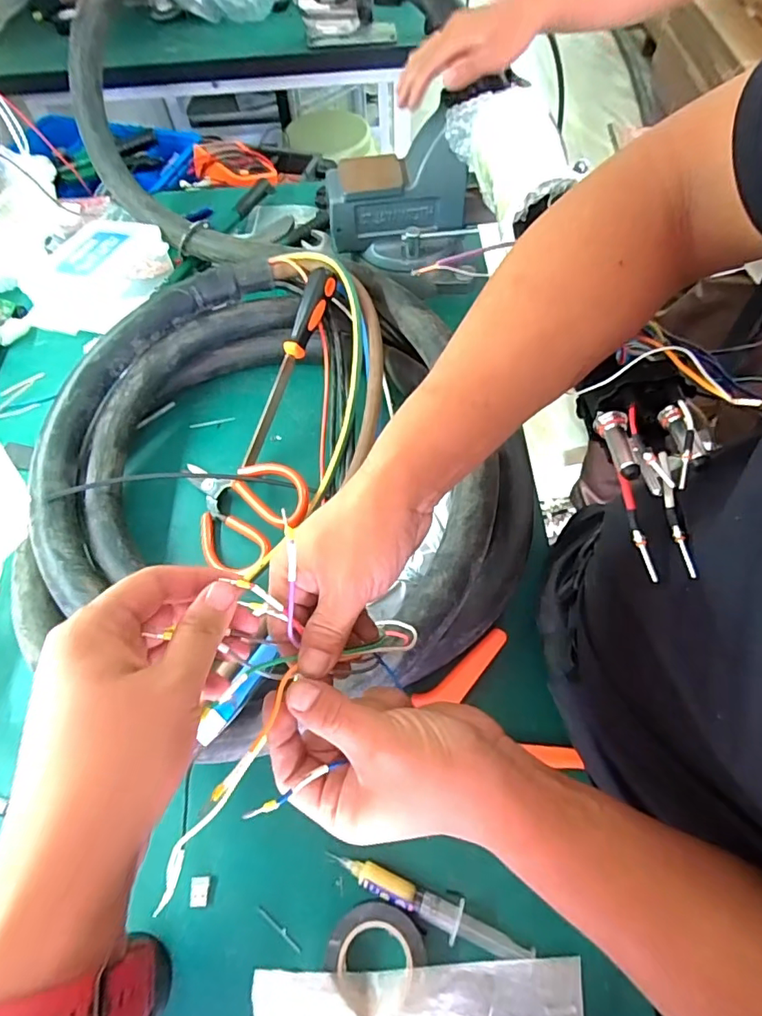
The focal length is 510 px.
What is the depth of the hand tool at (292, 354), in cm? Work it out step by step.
Opposite edges: (325, 269), (253, 465)
True size across the view ≈ 23.4 cm
Apparent size = sqrt((325 - 253)^2 + (465 - 269)^2) = 209 px
Depth = focal length * true size / apparent size = 510 * 23.4 / 209 = 57.1 cm
